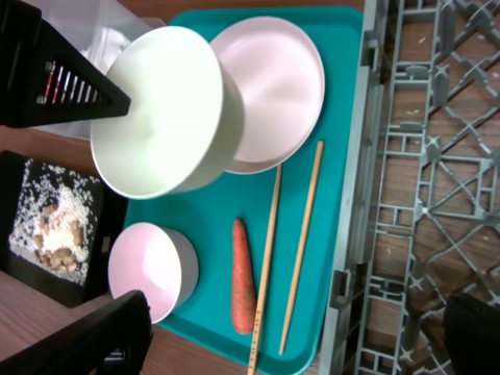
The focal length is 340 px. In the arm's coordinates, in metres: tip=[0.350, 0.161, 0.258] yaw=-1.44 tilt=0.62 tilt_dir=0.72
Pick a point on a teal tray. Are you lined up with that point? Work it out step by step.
Teal tray: pixel (199, 213)
Going straight down, the gripper lands at: (394, 239)
Offset right in the image ≈ -0.241 m
Offset up in the image ≈ 0.025 m
Image right, in the arm's axes = (cos(yaw), sin(yaw)) = (cos(-1.44), sin(-1.44)) = (0.130, -0.991)
Image up, in the arm's axes = (-sin(yaw), cos(yaw)) = (0.991, 0.130)
Move = offset right * image right + offset up * image up = -0.241 * (0.130, -0.991) + 0.025 * (0.991, 0.130) = (-0.007, 0.242) m
Target = tip + move = (0.350, 0.161) + (-0.007, 0.242) = (0.343, 0.403) m
Distance to move = sqrt((-0.007)^2 + 0.242^2) = 0.242 m
Lined up (within 0.02 m)? 0.242 >= 0.02, so no
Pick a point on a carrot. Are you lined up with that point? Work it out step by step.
Carrot: pixel (243, 295)
Going straight down, the gripper lands at: (394, 239)
Offset right in the image ≈ -0.161 m
Offset up in the image ≈ -0.067 m
Image right, in the arm's axes = (cos(yaw), sin(yaw)) = (cos(-1.44), sin(-1.44)) = (0.130, -0.991)
Image up, in the arm's axes = (-sin(yaw), cos(yaw)) = (0.991, 0.130)
Move = offset right * image right + offset up * image up = -0.161 * (0.130, -0.991) + (-0.067) * (0.991, 0.130) = (-0.087, 0.151) m
Target = tip + move = (0.350, 0.161) + (-0.087, 0.151) = (0.263, 0.312) m
Distance to move = sqrt((-0.087)^2 + 0.151^2) = 0.174 m
Lined up (within 0.02 m)? 0.174 >= 0.02, so no
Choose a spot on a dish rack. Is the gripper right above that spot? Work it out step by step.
Dish rack: pixel (485, 213)
Going straight down, the gripper lands at: (394, 239)
Offset right in the image ≈ 0.080 m
Offset up in the image ≈ 0.028 m
Image right, in the arm's axes = (cos(yaw), sin(yaw)) = (cos(-1.44), sin(-1.44)) = (0.130, -0.991)
Image up, in the arm's axes = (-sin(yaw), cos(yaw)) = (0.991, 0.130)
Move = offset right * image right + offset up * image up = 0.080 * (0.130, -0.991) + 0.028 * (0.991, 0.130) = (0.038, -0.076) m
Target = tip + move = (0.350, 0.161) + (0.038, -0.076) = (0.388, 0.085) m
Distance to move = sqrt(0.038^2 + (-0.076)^2) = 0.085 m
Lined up (within 0.02 m)? 0.085 >= 0.02, so no
